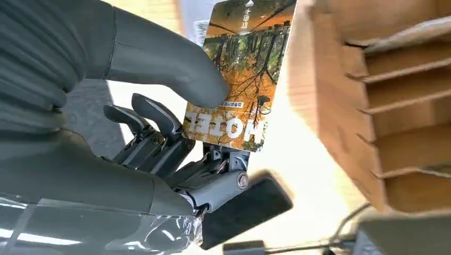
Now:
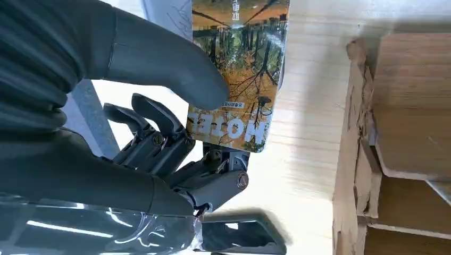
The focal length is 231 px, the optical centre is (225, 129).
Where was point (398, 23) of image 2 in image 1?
out of view
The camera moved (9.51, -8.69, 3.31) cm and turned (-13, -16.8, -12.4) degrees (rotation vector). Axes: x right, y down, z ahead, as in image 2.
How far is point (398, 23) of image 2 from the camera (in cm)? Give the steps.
Match in image 1: out of view, so can't triangulate
Depth by eye: about 11.9 cm
